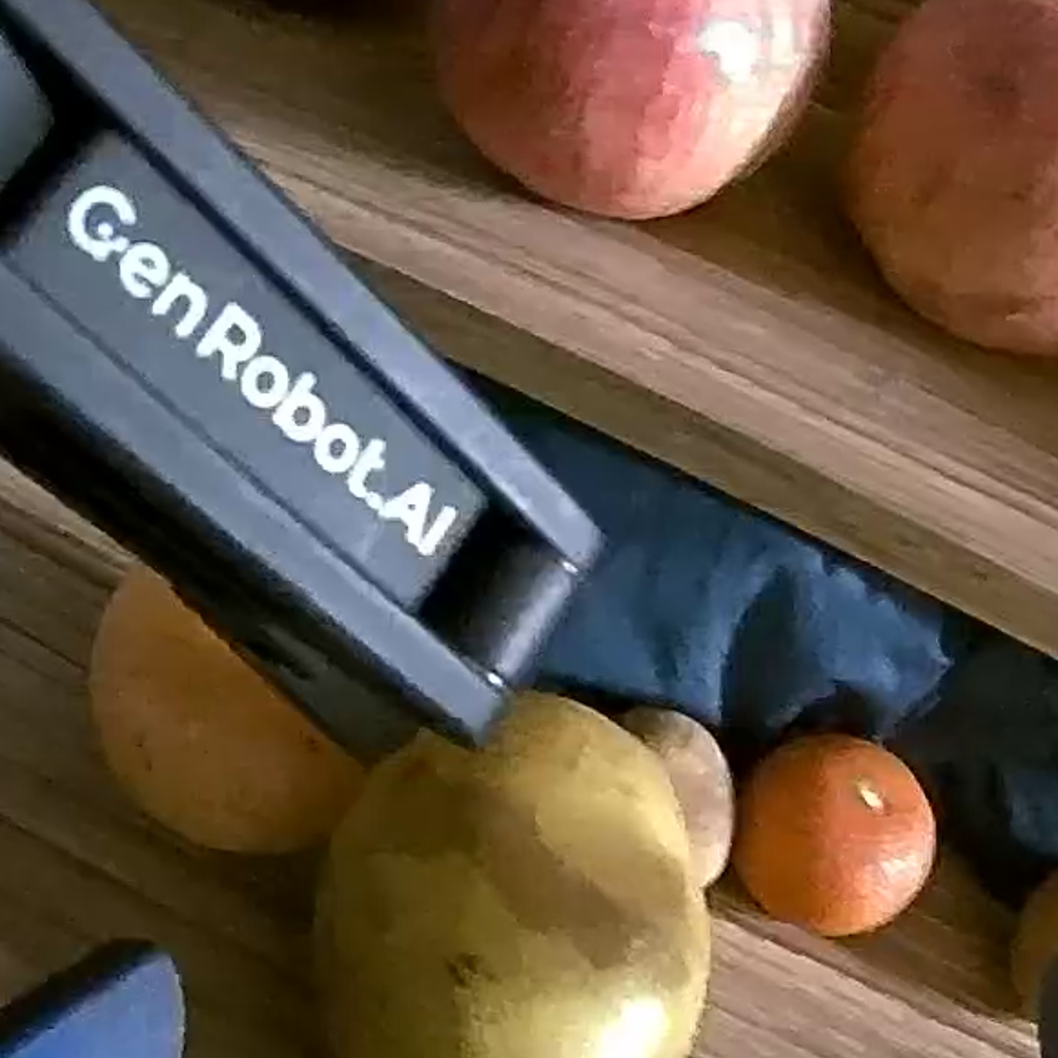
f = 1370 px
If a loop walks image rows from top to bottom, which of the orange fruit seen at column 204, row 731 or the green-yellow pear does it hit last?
The green-yellow pear.
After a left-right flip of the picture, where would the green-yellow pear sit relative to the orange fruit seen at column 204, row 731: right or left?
Left.
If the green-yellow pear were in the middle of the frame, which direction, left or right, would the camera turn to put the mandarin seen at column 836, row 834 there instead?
Right.
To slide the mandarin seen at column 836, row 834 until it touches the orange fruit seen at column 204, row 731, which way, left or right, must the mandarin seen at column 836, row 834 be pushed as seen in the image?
Left.
